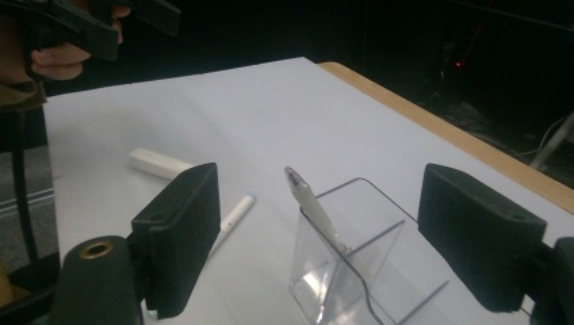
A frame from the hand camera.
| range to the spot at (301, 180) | 172 millimeters |
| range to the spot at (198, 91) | 512 millimeters |
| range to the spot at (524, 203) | 365 millimeters |
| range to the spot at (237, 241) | 284 millimeters |
